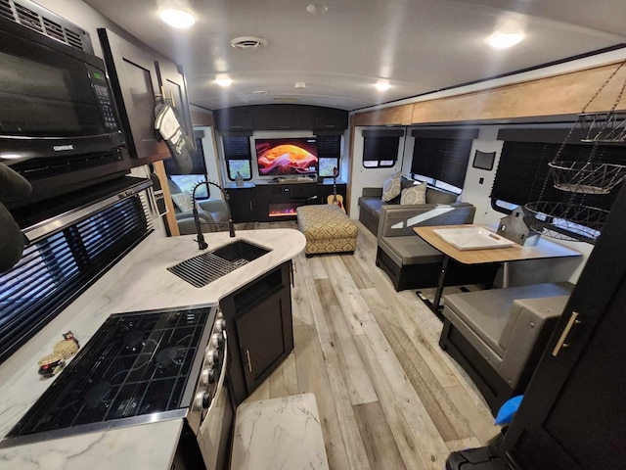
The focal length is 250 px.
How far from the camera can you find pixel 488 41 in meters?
1.10

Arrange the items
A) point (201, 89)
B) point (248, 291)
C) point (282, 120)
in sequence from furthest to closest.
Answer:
point (282, 120) > point (201, 89) > point (248, 291)

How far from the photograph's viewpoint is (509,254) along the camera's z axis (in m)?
2.04

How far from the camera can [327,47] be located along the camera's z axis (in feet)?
4.42

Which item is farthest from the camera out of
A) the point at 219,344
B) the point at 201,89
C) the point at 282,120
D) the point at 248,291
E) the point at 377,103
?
the point at 282,120

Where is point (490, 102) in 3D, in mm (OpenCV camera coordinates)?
(1205, -900, 1665)

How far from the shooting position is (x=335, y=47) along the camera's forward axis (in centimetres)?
134

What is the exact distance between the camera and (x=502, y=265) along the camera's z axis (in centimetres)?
276

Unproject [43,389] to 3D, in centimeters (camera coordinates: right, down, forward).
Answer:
(-89, 51, 81)

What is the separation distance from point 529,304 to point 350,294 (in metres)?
1.69

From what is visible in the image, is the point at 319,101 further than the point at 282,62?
Yes

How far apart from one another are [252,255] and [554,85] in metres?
1.99

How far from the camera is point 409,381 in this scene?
6.03 ft

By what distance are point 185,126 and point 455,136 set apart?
3.49 meters

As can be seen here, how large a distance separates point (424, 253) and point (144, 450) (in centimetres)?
267

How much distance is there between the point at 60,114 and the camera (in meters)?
0.78

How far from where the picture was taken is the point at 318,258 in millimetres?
3629

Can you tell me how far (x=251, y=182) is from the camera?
16.6 ft

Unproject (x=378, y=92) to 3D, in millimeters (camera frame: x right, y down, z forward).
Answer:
(679, -1486, 2561)

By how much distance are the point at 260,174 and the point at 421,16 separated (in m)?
4.51

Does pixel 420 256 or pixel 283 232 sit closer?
pixel 283 232

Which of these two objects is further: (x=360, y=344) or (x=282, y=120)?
(x=282, y=120)

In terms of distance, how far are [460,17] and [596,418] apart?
1.40 m
